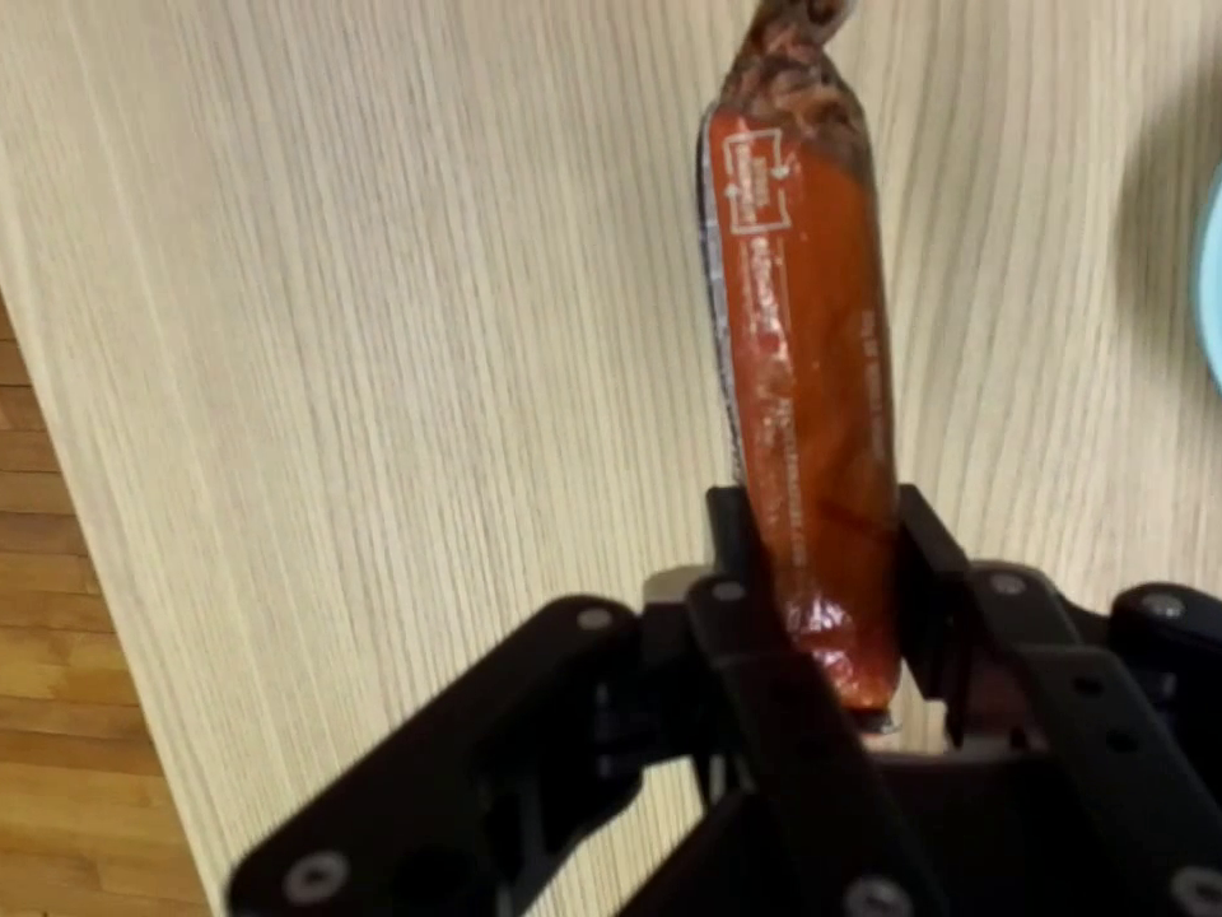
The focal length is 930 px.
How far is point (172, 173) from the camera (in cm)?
27.9
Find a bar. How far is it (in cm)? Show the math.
Position in the image: (808, 344)
Endpoints: (721, 372), (889, 359)
Span in the image = sqrt((889 - 721)**2 + (372 - 359)**2) = 169 px
True span ~ 2.6 cm
Distance = focal length * true span / span in the image = 930 * 2.6 / 169 = 14.3 cm
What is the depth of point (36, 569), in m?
1.254
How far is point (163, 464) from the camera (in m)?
0.314
